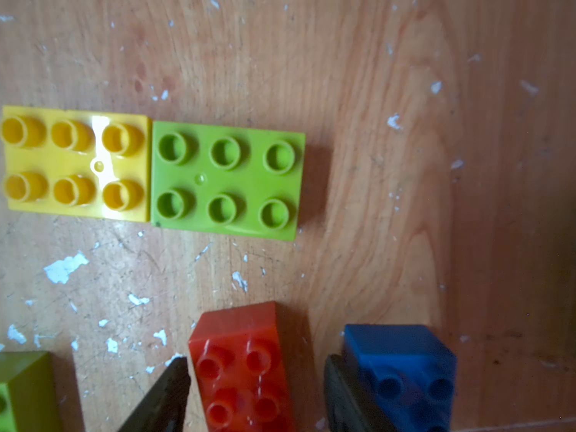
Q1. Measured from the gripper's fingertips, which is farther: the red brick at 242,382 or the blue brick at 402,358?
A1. The blue brick.

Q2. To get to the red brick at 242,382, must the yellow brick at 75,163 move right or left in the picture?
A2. Right.

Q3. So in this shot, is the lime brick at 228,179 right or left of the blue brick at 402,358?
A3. Left.

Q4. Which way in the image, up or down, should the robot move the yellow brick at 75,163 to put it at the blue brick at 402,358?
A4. Down.

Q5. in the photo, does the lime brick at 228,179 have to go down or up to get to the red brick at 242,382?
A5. Down.

